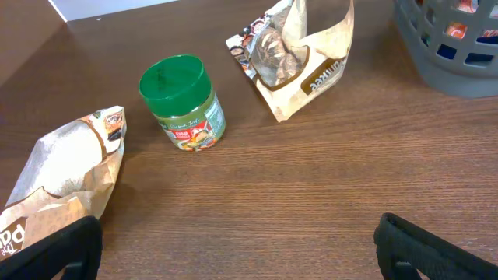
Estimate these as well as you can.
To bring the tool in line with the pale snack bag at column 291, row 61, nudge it right.
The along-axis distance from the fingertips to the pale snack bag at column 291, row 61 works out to 238 millimeters.
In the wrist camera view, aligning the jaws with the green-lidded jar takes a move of 63 millimeters left and 13 millimeters up.
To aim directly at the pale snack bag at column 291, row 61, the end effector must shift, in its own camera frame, up.
